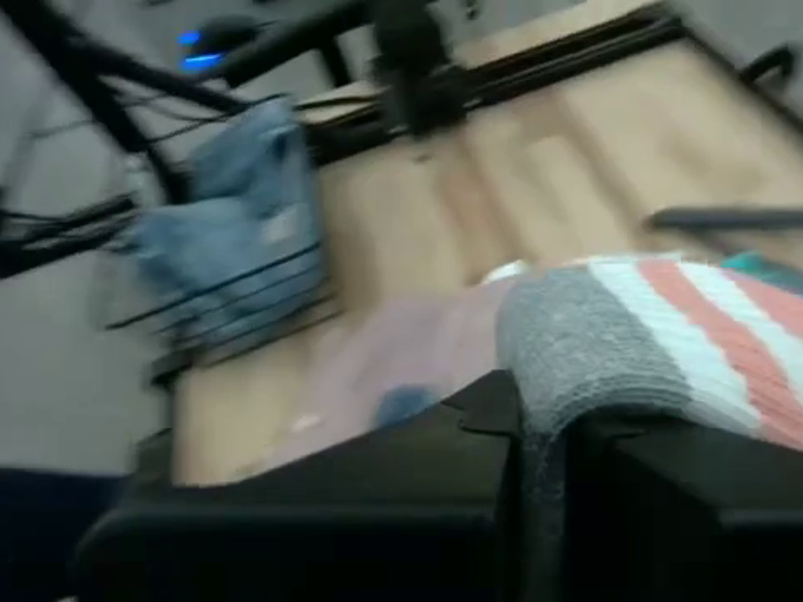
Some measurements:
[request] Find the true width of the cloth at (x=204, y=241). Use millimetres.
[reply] 198 mm.
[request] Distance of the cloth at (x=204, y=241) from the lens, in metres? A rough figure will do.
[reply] 0.57 m.
